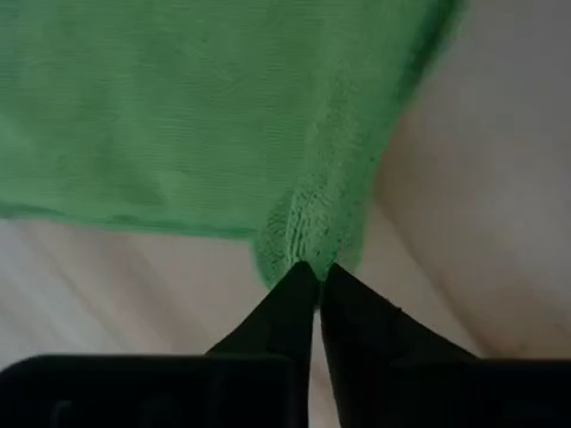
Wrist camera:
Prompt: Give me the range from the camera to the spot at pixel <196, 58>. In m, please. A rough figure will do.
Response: Approximately 0.16 m.

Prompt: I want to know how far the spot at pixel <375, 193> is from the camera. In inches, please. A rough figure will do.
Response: It's roughly 6 in from the lens.

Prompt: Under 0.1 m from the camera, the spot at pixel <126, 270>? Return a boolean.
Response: false

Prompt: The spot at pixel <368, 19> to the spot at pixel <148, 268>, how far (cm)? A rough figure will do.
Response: approx 15 cm

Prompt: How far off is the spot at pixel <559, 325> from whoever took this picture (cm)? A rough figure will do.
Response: Estimated at 16 cm.

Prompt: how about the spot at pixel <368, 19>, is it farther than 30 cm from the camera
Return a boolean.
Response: false

